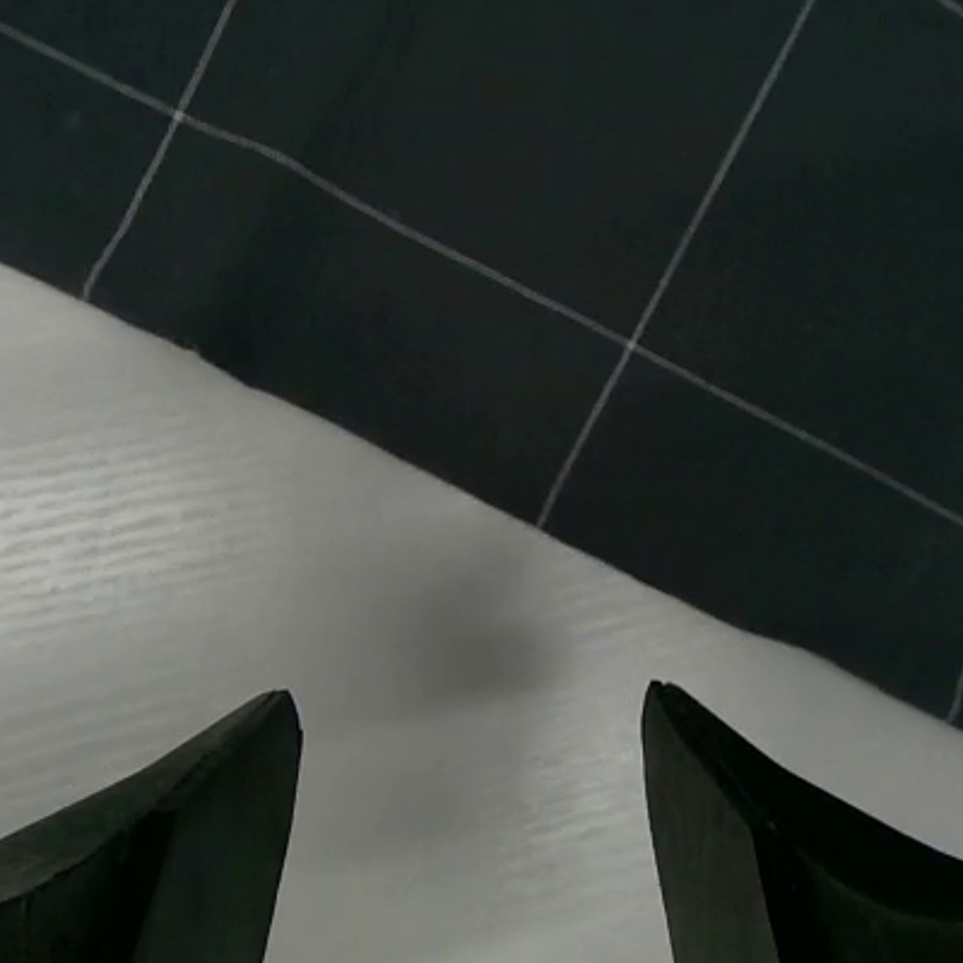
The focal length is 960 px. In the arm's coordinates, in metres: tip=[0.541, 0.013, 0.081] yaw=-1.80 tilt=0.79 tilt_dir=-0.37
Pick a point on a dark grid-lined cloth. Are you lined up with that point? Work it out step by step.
Dark grid-lined cloth: at (843, 311)
Spot straight below the gripper: (446, 654)
Error right in the picture ~ 0.085 m
Error up in the picture ~ 0.070 m
Picture right, in the arm's axes = (cos(yaw), sin(yaw)) = (cos(-1.80), sin(-1.80)) = (-0.227, -0.974)
Picture up, in the arm's axes = (-sin(yaw), cos(yaw)) = (0.974, -0.227)
Move = error right * picture right + error up * picture up = 0.085 * (-0.227, -0.974) + 0.070 * (0.974, -0.227) = (0.049, -0.099) m
New position = tip + move = (0.541, 0.013) + (0.049, -0.099) = (0.590, -0.086) m
Length of the move = sqrt(0.049**2 + (-0.099)**2) = 0.110 m
Lined up (within 0.02 m)? 0.110 >= 0.02, so no
